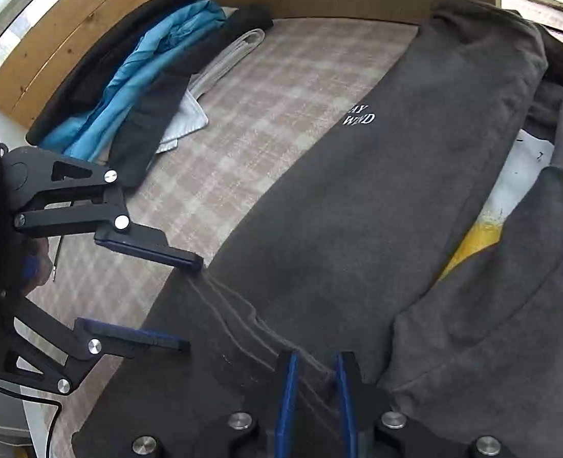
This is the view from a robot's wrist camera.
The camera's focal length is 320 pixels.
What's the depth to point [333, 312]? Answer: Around 13.3cm.
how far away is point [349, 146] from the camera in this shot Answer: That's 16.8cm.
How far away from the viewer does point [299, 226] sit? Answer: Roughly 15.7cm.
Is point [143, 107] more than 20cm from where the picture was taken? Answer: Yes
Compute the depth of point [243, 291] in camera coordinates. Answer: Approximately 16.2cm.
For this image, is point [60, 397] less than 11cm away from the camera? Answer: No
